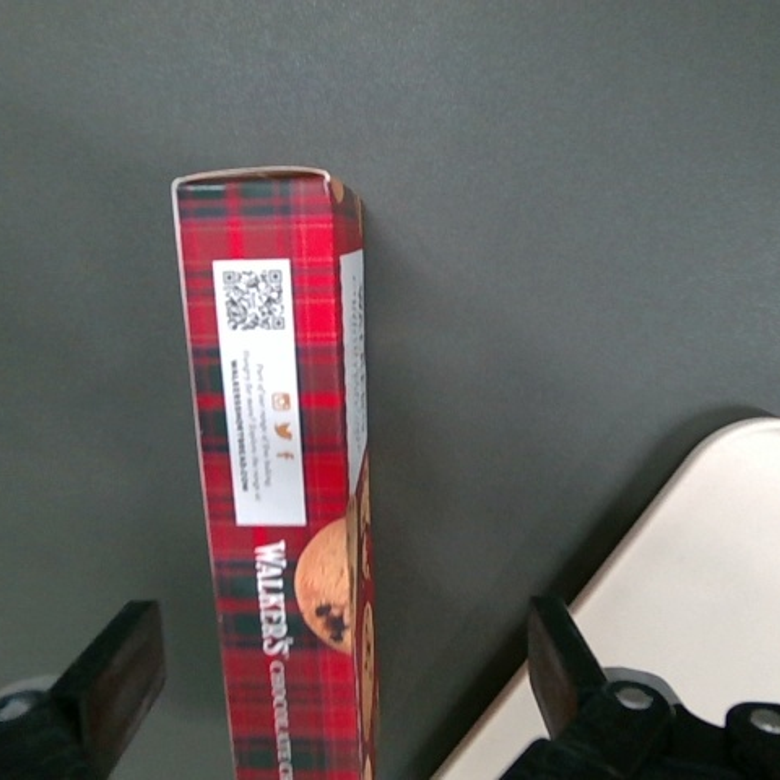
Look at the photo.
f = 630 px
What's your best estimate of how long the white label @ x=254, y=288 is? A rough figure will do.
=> close to 0.07 metres
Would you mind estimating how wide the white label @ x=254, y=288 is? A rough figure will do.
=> Roughly 0.02 metres.
